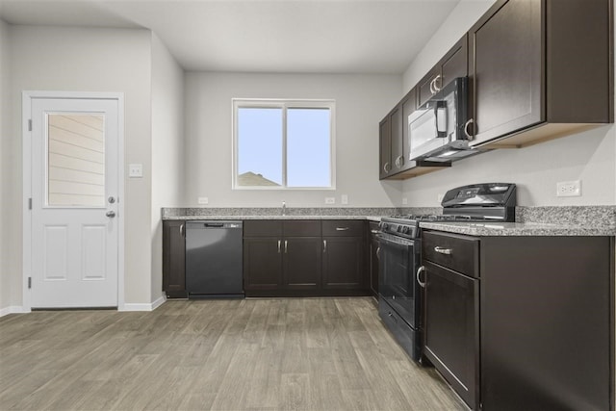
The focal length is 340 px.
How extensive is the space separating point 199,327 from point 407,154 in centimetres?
247

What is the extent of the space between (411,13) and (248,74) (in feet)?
7.18

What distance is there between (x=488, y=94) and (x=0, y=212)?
165 inches

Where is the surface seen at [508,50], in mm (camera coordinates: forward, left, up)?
(1701, -1010, 780)

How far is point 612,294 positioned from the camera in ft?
4.79

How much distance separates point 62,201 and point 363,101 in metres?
3.64

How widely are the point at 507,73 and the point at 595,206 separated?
76 cm

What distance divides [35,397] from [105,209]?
195 centimetres

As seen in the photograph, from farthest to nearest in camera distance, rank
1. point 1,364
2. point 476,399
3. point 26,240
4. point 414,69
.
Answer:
point 414,69 > point 26,240 > point 1,364 > point 476,399

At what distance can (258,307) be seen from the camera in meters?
3.48

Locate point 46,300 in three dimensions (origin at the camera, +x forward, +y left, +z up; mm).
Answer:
(3344, 2584, -942)

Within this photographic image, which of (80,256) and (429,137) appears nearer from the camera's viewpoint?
(429,137)

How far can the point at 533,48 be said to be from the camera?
1533 mm

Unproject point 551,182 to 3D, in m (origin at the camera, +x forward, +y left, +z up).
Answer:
(1.88, -1.35, 0.13)

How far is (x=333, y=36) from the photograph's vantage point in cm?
346

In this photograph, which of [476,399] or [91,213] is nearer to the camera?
[476,399]

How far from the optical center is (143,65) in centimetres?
340

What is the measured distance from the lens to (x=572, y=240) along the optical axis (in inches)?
57.9

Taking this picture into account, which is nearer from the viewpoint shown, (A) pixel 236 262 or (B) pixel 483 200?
(B) pixel 483 200

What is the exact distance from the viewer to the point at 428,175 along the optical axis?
3637mm

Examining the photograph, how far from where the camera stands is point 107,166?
3.38 metres

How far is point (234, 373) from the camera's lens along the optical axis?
2.03m

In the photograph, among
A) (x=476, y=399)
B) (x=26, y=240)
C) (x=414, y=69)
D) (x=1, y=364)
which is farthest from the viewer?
(x=414, y=69)
